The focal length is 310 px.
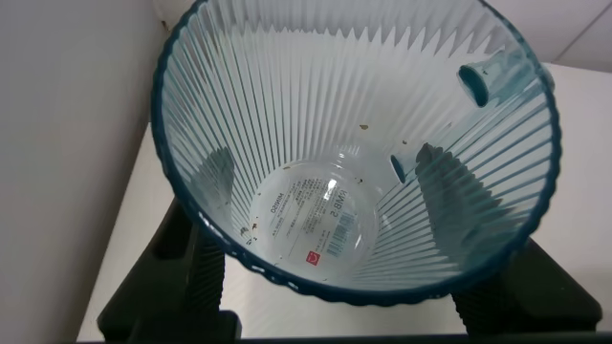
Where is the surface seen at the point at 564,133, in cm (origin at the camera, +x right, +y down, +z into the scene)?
(22.2, -3.2, 25.6)

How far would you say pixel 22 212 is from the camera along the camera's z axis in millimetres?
168

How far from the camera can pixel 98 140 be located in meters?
0.224

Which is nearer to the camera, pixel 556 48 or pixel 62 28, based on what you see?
pixel 62 28

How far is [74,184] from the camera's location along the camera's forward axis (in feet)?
0.664

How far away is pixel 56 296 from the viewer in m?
0.192

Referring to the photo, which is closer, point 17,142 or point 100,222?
point 17,142

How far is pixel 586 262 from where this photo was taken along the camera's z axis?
0.211m

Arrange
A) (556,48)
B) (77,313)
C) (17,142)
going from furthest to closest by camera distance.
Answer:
(556,48)
(77,313)
(17,142)

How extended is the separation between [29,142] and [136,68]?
0.394ft

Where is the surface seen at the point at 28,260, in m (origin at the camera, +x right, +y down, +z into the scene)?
(-0.154, 0.051, 0.173)

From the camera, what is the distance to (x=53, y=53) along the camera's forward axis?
182 millimetres

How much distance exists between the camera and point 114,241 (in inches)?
8.43

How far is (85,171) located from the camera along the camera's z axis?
0.212 meters

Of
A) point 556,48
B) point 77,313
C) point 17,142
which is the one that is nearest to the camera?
point 17,142

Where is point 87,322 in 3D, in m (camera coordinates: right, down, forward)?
(-0.134, 0.096, 0.193)

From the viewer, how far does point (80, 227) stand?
0.687 feet

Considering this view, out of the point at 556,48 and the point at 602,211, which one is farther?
the point at 556,48

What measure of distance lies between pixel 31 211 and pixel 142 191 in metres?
0.068

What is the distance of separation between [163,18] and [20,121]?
0.614 feet

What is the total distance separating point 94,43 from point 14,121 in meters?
0.083

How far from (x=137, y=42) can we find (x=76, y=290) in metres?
0.201

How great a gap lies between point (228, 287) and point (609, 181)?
0.977 ft
